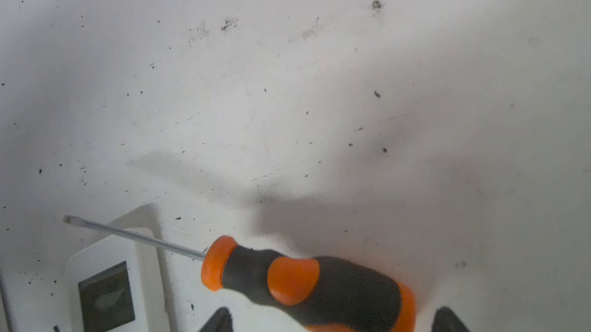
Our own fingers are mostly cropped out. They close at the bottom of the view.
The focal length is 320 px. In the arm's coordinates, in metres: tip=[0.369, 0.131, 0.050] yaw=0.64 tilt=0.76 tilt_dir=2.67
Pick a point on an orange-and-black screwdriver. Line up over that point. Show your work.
Orange-and-black screwdriver: at (324, 294)
Where the gripper would land: (347, 309)
Error right in the picture ≈ -0.008 m
Error up in the picture ≈ 0.005 m
Picture right, in the arm's axes = (cos(yaw), sin(yaw)) = (cos(0.64), sin(0.64)) = (0.802, 0.597)
Picture up, in the arm's axes = (-sin(yaw), cos(yaw)) = (-0.597, 0.802)
Move = error right × picture right + error up × picture up = -0.008 × (0.802, 0.597) + 0.005 × (-0.597, 0.802) = (-0.009, -0.001) m
Target = tip + move = (0.369, 0.131) + (-0.009, -0.001) = (0.360, 0.130) m
Distance to move = √((-0.009)² + (-0.001)²) = 0.009 m
Lined up to begin with (within 0.02 m)? 0.009 < 0.02, so yes
